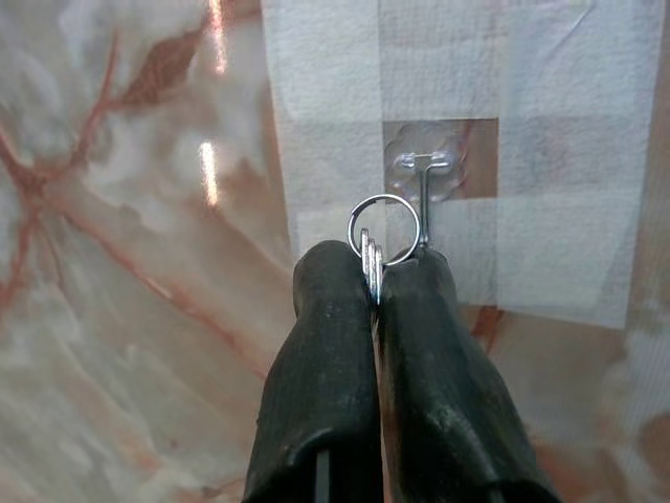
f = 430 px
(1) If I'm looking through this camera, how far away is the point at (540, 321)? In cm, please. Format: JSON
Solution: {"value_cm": 12}
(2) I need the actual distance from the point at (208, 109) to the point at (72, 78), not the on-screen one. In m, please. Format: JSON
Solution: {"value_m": 0.05}
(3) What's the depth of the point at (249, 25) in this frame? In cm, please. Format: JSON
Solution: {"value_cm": 12}
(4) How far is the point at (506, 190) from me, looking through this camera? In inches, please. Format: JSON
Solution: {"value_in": 4}
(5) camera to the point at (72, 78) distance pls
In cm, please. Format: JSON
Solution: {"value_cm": 14}
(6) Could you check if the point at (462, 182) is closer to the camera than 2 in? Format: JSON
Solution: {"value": false}
